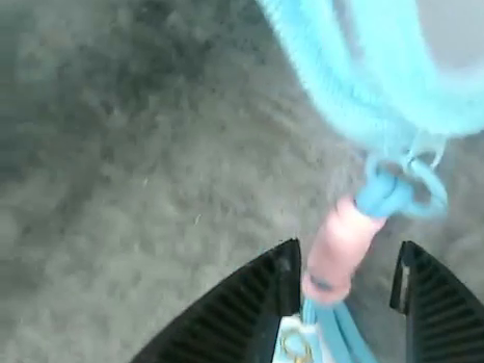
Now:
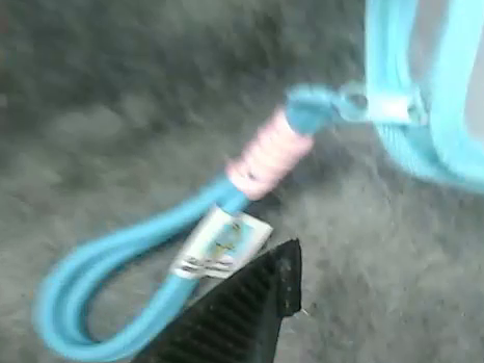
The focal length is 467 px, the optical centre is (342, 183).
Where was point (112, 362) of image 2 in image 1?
out of view
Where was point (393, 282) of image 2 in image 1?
hidden
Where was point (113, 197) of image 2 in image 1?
[63, 289]
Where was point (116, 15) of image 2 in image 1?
out of view
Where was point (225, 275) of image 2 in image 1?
hidden
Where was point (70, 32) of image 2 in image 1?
out of view
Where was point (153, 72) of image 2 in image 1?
[44, 131]
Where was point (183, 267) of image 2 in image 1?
hidden
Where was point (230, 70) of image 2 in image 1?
[131, 92]
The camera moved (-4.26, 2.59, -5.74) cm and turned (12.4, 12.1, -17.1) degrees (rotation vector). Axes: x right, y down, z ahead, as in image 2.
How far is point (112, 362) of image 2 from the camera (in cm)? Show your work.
Same point in image 1: out of view, so can't triangulate
Depth by eye ≈ 17.5 cm
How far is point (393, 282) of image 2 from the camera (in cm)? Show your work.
Same point in image 1: hidden, so can't triangulate
Depth by eye ≈ 20.8 cm
